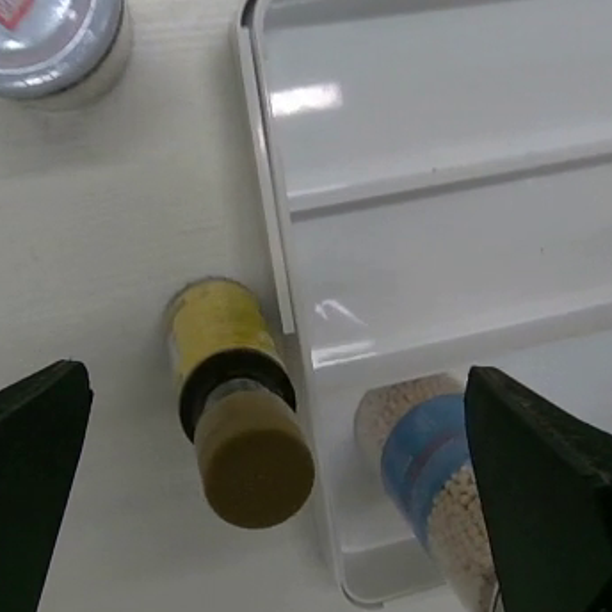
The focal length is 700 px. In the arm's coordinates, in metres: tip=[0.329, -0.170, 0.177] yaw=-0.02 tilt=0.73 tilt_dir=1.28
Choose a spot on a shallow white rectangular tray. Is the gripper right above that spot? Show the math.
Shallow white rectangular tray: pixel (479, 121)
Going straight down, the gripper lands at: (206, 276)
Gap right in the picture ≈ 0.123 m
Gap up in the picture ≈ 0.065 m
Picture right, in the arm's axes = (cos(yaw), sin(yaw)) = (cos(-0.02), sin(-0.02)) = (1.000, -0.020)
Picture up, in the arm's axes = (-sin(yaw), cos(yaw)) = (0.020, 1.000)
Move = gap right × picture right + gap up × picture up = 0.123 × (1.000, -0.020) + 0.065 × (0.020, 1.000) = (0.124, 0.063) m
Goal = tip + move = (0.329, -0.170) + (0.124, 0.063) = (0.453, -0.107) m
Distance to move = √(0.124² + 0.063²) = 0.139 m
Lined up (within 0.02 m)? 0.139 ≥ 0.02, so no
